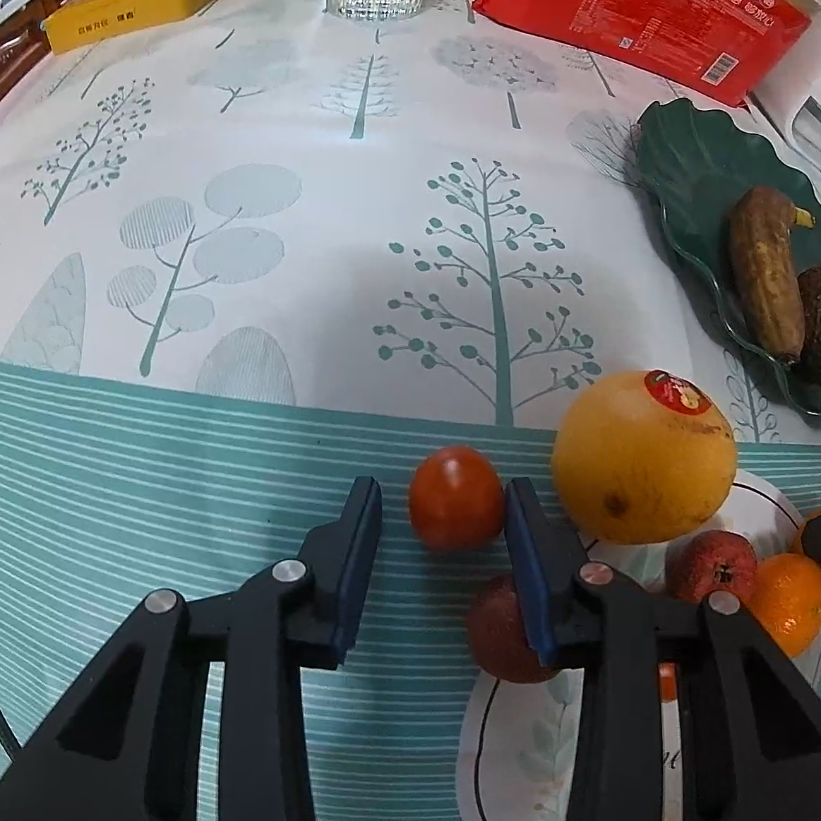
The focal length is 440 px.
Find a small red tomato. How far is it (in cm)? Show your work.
Position in the image: (455, 498)
Edges: (449, 446), (461, 549)
Apparent span = sqrt((461 - 449)^2 + (549 - 446)^2) = 104 px
True span ≈ 2.8 cm
Depth = focal length * true span / apparent span = 440 * 2.8 / 104 = 11.8 cm
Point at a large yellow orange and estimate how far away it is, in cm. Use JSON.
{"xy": [644, 454], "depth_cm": 9.7}
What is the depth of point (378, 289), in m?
0.15
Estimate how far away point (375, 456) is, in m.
0.13
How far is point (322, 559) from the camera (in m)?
0.08
